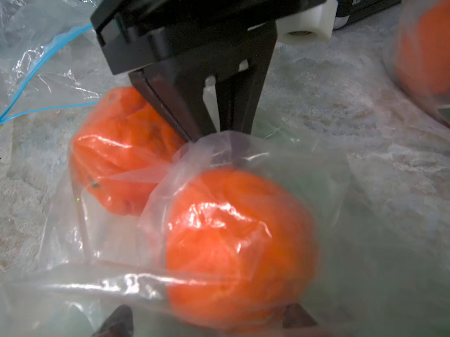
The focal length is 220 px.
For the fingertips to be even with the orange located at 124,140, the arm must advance 5 centimeters.
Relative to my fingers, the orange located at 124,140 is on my left.
